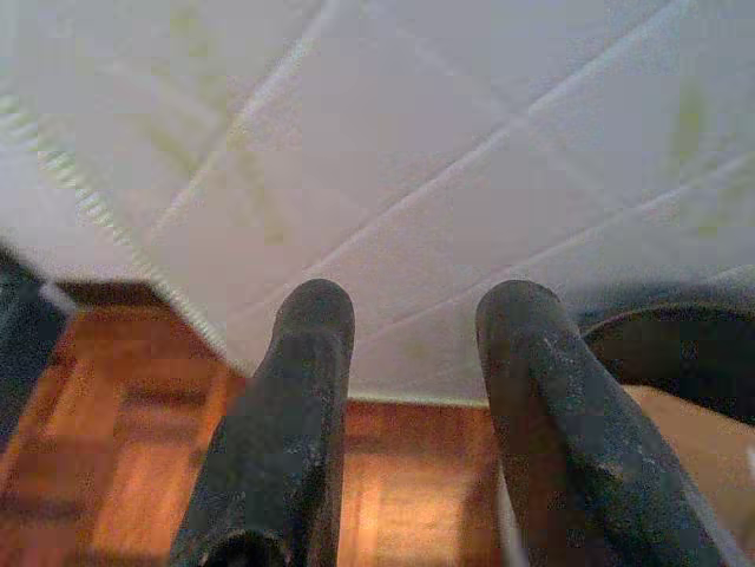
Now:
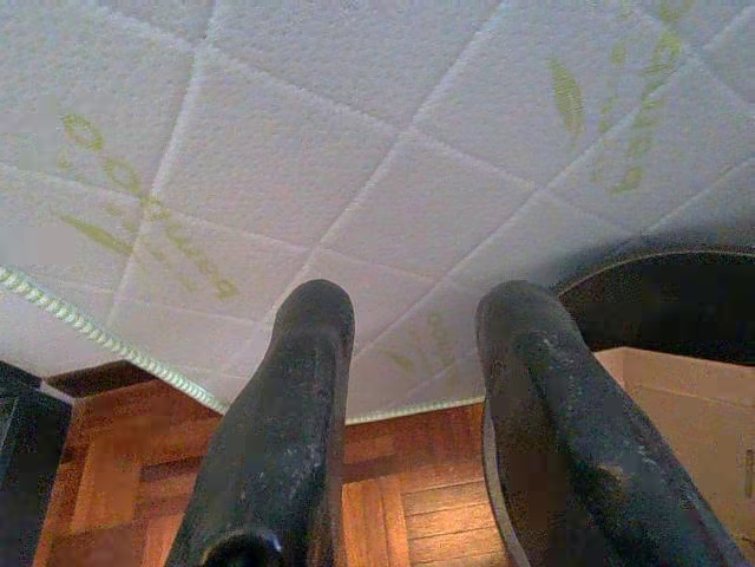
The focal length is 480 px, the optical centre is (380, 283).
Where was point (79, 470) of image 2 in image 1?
[64, 379]
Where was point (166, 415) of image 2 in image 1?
[162, 345]
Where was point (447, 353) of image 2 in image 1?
[466, 352]
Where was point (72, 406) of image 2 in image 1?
[71, 313]
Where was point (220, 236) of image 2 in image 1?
[292, 179]
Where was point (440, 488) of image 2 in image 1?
[420, 479]
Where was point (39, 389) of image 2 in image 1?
[42, 288]
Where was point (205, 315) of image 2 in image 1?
[247, 255]
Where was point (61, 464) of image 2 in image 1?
[47, 369]
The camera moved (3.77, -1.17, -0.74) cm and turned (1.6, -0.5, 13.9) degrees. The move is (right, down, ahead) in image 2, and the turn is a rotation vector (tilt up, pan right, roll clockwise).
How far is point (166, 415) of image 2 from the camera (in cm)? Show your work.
Match in image 1: (162, 345)
Lens distortion: small
Corrected for the turn = (162, 345) rotated by (-1.6, 0.5, -13.9) degrees = (189, 409)
Shift in x = 189 - 166 = 23 px
Pixels from centre = 189 - 380 = -191 px
Depth = (focal length * move right - pixels from centre * move ahead) / shift = (480 * 3.77 - (-191) * (-0.74)) / 23 = (1809.6 - 141.34) / 23 = 1668.26 / 23 = 72.5 cm
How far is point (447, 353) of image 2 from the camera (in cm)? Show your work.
Match in image 1: (466, 352)
Lens distortion: small
Corrected for the turn = (466, 352) rotated by (-1.6, 0.5, -13.9) degrees = (486, 342)
Shift in x = 486 - 447 = 39 px
Pixels from centre = 486 - 380 = 106 px
Depth = (focal length * move right - pixels from centre * move ahead) / shift = (480 * 3.77 - 106 * (-0.74)) / 39 = (1809.6 - (-78.44)) / 39 = 1888.04 / 39 = 48.4 cm
